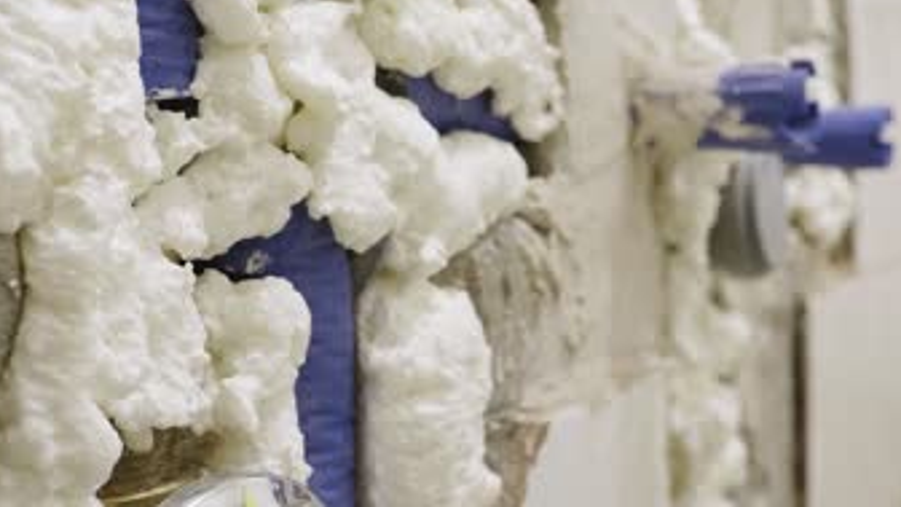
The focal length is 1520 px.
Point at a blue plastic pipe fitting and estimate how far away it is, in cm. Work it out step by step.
Position in the image: (760, 105)
Edges: (701, 140), (813, 73)
Apparent size = √((813 − 701)² + (140 − 73)²) = 131 px
Physical size ≈ 7.5 cm
Depth = focal length × physical size ÷ apparent size = 1520 × 7.5 ÷ 131 = 87.0 cm
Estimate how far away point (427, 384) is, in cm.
68.7
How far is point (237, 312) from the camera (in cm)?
61.6
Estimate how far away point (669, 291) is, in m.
1.016
